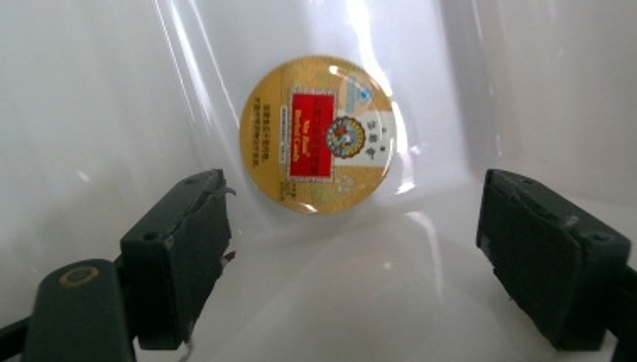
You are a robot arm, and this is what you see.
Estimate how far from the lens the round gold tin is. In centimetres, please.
Approx. 15.6 centimetres
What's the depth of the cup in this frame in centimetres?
I can't see the cup here.
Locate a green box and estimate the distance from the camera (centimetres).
The camera can't see the green box from here.
